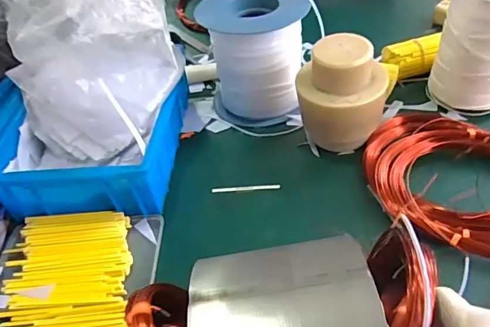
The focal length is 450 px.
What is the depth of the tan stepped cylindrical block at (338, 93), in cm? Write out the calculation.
Opposite edges: (343, 32), (343, 154)
Actual size ≈ 15.2 cm
Apparent size = 154 - 32 = 122 px
Depth = focal length × actual size / apparent size = 450 × 15.2 / 122 = 56.1 cm
